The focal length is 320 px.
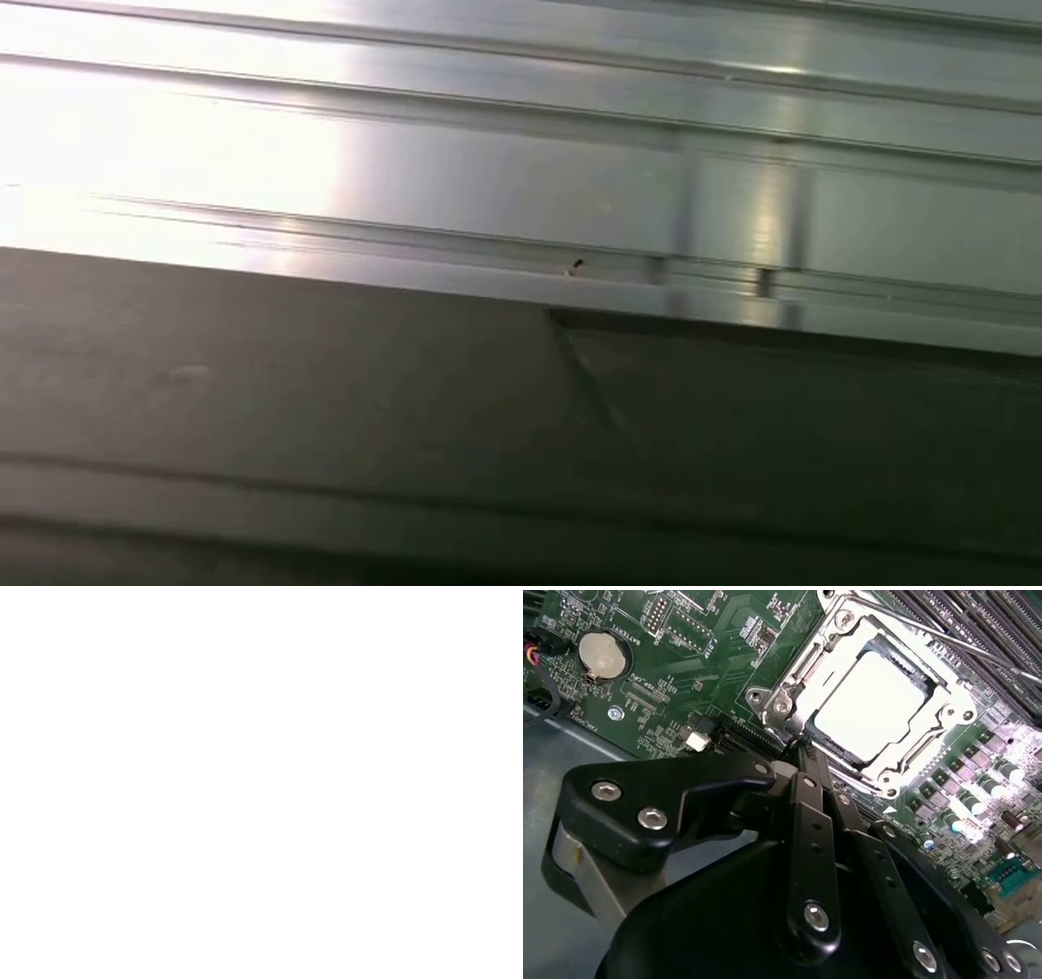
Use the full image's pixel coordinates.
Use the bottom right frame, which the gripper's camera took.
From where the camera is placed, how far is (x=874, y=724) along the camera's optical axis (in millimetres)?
161

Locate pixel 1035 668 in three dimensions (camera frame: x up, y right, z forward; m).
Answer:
(0.056, 0.124, 0.155)

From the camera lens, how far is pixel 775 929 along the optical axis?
6.5cm

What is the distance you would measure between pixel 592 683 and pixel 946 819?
0.21m

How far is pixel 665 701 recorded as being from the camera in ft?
0.53

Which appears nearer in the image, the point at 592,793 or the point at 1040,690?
the point at 592,793

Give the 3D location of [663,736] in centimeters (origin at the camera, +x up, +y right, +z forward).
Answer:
(2.4, -6.2, 16.9)

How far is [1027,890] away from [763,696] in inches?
8.25

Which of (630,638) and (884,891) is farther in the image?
(630,638)

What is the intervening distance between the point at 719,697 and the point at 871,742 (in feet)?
0.26

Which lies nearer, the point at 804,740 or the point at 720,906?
the point at 720,906

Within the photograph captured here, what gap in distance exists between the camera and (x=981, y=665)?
0.508ft

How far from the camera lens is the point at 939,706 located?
6.24 inches

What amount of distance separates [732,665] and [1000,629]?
125 millimetres

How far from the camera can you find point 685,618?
0.14 m

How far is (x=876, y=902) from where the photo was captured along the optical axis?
7.6 centimetres

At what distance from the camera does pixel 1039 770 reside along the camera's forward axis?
0.18m
